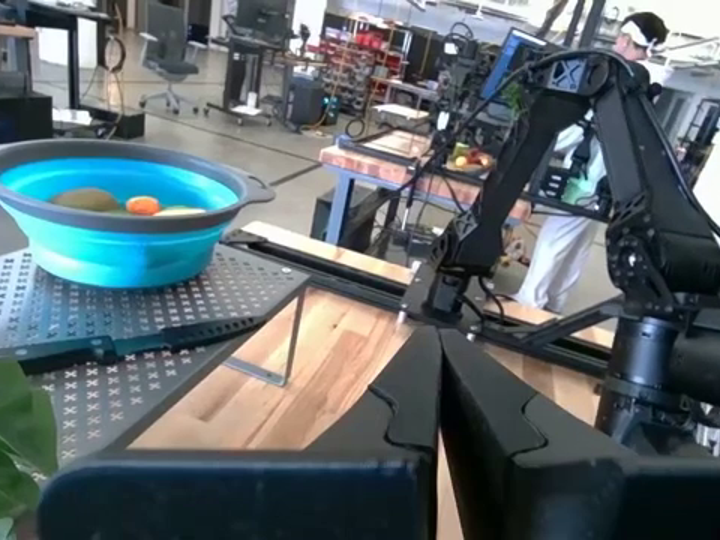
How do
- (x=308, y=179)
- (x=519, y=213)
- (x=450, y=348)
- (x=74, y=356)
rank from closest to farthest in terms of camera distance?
1. (x=450, y=348)
2. (x=74, y=356)
3. (x=519, y=213)
4. (x=308, y=179)

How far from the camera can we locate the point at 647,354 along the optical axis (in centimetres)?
34.6

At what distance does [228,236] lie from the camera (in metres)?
0.822

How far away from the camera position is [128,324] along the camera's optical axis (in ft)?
1.212

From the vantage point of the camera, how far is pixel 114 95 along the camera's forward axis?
426.2cm

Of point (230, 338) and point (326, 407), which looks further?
point (326, 407)

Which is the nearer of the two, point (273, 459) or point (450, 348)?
point (273, 459)

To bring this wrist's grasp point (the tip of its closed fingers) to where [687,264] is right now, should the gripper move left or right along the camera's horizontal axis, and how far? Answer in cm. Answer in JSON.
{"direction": "right", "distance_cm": 23.2}

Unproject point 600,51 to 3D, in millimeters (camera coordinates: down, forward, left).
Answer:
(-208, 446, -229)

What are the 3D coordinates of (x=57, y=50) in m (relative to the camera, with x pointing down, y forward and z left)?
(-1.712, 3.911, 2.347)

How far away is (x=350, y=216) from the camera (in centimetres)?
203.7

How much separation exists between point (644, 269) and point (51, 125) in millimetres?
3633

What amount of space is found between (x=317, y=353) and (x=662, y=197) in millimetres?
419

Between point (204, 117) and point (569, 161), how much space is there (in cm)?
406.6

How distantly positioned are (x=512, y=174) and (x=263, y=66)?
16.135ft

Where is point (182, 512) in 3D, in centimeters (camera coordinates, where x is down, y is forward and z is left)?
(1.8, 3.6, 1.3)

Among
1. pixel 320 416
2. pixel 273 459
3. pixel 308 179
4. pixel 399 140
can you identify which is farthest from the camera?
pixel 308 179

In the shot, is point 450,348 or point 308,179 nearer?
point 450,348

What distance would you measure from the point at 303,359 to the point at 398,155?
1.464 m

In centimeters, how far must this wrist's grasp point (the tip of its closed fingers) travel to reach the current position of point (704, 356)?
29.4

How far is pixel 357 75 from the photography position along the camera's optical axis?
4.745 m

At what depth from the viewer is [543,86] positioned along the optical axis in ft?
1.650

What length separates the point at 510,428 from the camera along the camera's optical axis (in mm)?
63

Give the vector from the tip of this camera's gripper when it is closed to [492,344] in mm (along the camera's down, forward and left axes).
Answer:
(92, 613, -184)

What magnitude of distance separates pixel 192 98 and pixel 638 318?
544.5cm

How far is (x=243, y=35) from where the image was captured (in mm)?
4853

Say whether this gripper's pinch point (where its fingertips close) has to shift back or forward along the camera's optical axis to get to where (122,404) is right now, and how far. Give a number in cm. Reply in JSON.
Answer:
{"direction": "forward", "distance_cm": 18.9}
